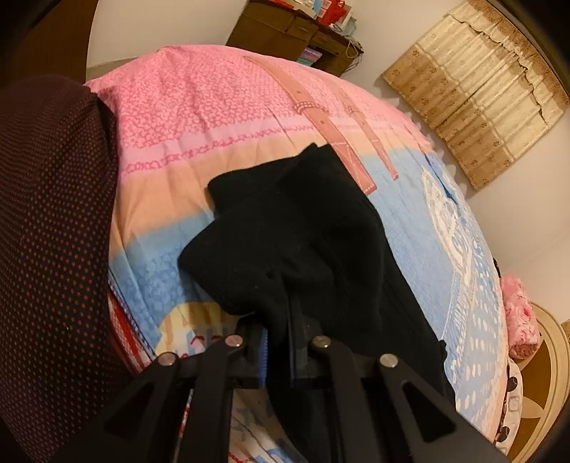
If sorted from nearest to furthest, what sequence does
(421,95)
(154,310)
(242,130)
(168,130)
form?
(154,310)
(168,130)
(242,130)
(421,95)

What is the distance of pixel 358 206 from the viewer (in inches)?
5.49

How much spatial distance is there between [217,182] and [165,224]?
1.87 inches

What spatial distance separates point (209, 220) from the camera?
5.63 inches

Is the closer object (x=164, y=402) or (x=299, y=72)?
(x=164, y=402)

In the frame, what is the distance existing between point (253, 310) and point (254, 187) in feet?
0.28

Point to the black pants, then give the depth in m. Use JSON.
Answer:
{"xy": [306, 228], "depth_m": 0.136}

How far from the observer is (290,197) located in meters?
0.14

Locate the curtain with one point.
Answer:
(474, 93)

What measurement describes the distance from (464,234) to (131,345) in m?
0.75

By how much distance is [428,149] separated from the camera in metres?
0.75

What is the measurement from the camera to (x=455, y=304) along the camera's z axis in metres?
0.26

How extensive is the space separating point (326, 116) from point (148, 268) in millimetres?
262

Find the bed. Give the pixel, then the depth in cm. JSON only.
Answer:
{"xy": [221, 118], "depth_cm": 16.9}

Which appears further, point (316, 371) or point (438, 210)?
point (438, 210)

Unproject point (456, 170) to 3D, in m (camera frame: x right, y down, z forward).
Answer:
(1.717, -0.709, 1.493)

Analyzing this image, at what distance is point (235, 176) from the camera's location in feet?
0.50

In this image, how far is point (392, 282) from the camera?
0.498ft

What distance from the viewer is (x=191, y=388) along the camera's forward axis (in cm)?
6.2

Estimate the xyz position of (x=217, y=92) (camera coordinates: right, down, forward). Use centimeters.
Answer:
(-6.3, -15.5, 17.9)
